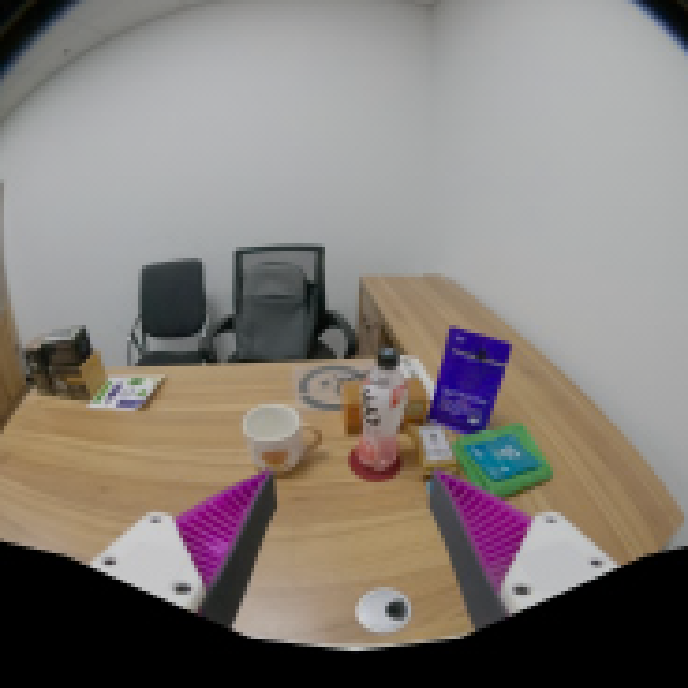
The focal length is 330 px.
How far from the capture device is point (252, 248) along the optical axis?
1.402 m

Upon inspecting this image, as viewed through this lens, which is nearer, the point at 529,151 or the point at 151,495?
the point at 151,495

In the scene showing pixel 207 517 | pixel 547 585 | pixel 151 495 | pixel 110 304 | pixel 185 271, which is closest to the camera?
pixel 547 585

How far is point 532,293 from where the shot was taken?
37.71 inches

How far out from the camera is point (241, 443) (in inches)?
22.01

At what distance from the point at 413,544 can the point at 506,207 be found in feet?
3.723

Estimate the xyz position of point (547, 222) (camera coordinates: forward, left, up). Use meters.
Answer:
(0.832, -0.637, 0.391)

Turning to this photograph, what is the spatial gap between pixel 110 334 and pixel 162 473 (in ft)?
5.864

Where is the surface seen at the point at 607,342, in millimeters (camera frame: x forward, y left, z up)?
(648, -689, 12)

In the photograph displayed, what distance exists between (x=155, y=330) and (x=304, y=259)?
34.06 inches

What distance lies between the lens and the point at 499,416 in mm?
634

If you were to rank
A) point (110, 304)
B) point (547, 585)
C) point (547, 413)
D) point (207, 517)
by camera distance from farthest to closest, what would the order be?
1. point (110, 304)
2. point (547, 413)
3. point (207, 517)
4. point (547, 585)

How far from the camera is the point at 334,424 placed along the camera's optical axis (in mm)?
617

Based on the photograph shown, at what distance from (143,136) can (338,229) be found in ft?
4.275

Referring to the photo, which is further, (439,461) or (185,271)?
(185,271)

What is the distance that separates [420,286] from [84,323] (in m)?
2.114

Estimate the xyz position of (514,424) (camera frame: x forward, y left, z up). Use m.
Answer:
(0.569, -0.334, -0.157)

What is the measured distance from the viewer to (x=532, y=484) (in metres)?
0.449

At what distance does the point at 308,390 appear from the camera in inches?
28.01

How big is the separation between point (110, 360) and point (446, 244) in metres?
2.224

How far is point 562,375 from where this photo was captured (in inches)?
30.52

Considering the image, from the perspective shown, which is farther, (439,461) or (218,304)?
(218,304)

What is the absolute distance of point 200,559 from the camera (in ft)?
0.253
